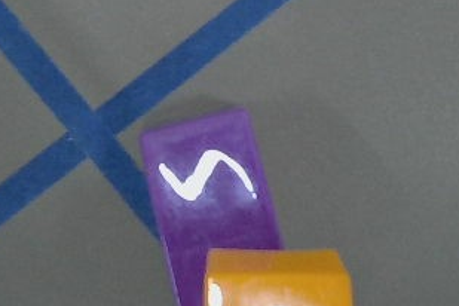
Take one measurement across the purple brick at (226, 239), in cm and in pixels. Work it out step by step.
True size ≈ 3.1 cm
Edges: (167, 254), (278, 226)
Size in pixels = √((278 − 167)² + (254 − 226)²) = 114 px
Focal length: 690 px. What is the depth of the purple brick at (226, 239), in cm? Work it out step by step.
Distance = focal length × true size / size in pixels = 690 × 3.1 / 114 = 18.8 cm
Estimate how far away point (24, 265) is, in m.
0.208
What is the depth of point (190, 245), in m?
0.183
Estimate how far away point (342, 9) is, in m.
0.206
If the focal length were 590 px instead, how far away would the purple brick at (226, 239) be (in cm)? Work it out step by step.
Distance = focal length × true size / size in pixels = 590 × 3.1 / 114 = 16.0 cm
